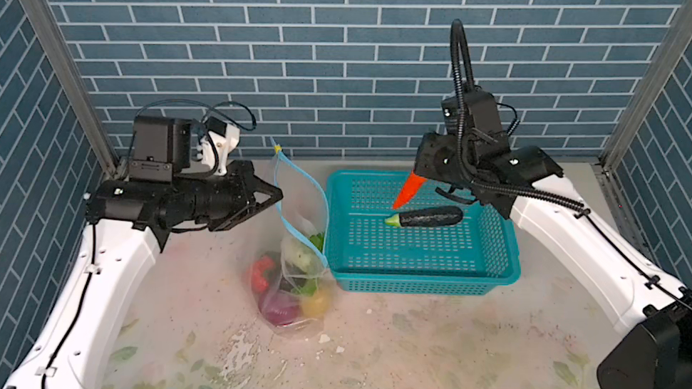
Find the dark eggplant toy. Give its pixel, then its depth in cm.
(408, 220), 108.4 cm
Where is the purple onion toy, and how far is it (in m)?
(280, 308), 0.918 m
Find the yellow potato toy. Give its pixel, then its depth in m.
(318, 301), 0.912 m
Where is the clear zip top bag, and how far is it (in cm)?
(298, 291), 83.8 cm
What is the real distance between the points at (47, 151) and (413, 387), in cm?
81.9
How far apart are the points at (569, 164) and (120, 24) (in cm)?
102.3
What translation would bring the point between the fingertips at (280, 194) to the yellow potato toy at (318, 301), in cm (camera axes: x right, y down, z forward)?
5.0, 18.2, 14.8
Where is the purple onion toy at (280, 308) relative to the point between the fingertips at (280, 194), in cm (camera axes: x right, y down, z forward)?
-1.8, 19.5, 15.4
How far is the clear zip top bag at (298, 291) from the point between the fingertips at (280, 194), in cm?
17.0
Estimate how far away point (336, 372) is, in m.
0.91
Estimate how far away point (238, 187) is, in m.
0.67
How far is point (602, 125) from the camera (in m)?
1.21
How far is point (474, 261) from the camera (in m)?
1.06
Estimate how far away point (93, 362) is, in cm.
45.0
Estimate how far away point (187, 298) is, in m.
1.00
